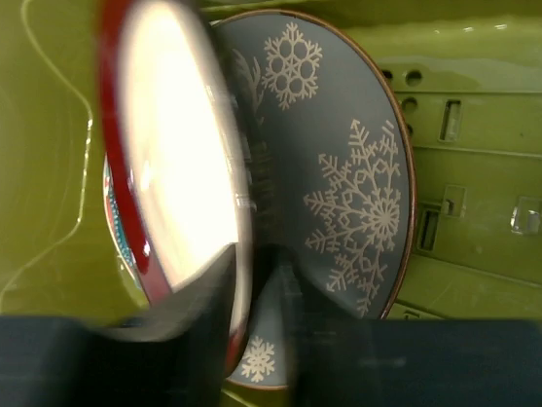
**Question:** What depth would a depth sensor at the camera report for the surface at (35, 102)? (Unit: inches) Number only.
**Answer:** 11

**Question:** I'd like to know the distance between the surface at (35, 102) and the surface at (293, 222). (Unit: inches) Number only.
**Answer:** 9

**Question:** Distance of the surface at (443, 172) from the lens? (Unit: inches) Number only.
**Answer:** 8

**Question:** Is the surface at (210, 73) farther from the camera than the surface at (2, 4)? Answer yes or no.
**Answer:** no

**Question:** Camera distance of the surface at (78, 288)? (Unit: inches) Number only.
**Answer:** 13

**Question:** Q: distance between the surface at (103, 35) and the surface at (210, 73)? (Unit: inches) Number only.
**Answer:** 5

